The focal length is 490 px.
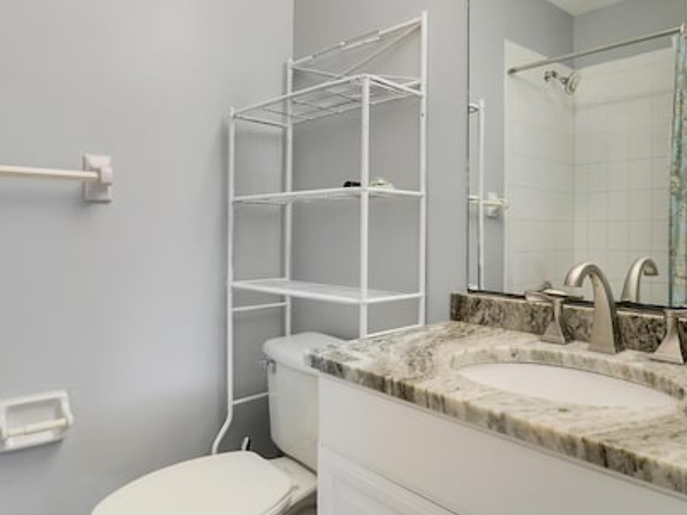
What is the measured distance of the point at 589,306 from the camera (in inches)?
43.9

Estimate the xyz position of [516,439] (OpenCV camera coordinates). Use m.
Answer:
(0.23, 0.25, 0.70)

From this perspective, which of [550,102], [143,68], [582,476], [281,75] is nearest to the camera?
[582,476]

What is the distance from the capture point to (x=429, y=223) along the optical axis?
141cm

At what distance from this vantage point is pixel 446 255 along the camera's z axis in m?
1.38

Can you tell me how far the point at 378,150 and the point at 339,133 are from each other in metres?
0.20

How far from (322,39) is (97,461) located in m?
1.54

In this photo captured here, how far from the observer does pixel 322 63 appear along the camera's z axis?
1.70 m

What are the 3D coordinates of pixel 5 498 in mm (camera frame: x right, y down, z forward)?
(-899, 638, 1299)

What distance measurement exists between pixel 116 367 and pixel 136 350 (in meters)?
0.07

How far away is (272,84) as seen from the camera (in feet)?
5.76

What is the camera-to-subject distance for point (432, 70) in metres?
1.37

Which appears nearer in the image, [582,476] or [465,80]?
[582,476]

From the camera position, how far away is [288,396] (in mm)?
1445

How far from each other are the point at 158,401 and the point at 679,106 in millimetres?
1571

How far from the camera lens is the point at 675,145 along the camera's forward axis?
3.24 feet

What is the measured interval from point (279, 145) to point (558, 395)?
1249 mm

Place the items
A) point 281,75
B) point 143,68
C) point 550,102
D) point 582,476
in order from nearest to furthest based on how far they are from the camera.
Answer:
point 582,476, point 550,102, point 143,68, point 281,75

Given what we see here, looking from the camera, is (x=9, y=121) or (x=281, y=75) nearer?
(x=9, y=121)

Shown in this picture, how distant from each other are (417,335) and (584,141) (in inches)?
23.0

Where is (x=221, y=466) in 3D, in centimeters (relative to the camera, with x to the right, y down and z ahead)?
(-33, 55, 132)

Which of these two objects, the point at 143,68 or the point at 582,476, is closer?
the point at 582,476

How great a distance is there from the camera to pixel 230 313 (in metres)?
1.62
